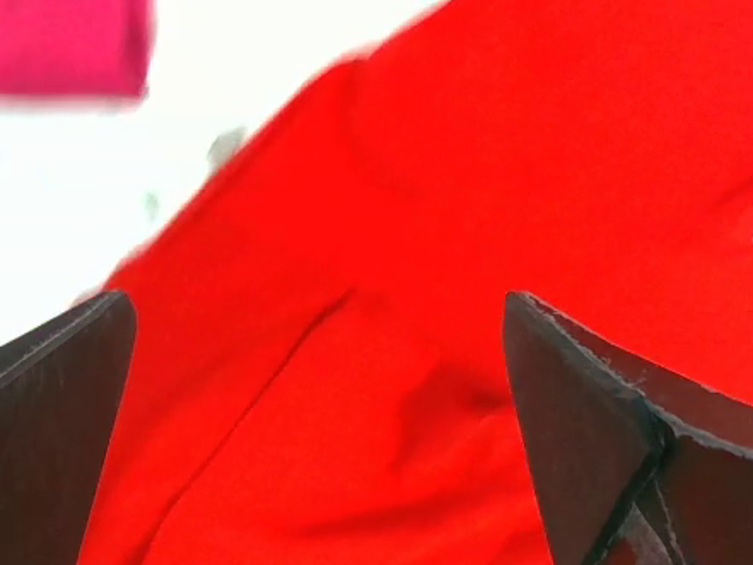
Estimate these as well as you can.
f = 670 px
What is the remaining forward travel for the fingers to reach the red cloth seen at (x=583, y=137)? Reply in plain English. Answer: 119 mm.
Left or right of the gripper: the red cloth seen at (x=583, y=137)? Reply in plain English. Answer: Right.
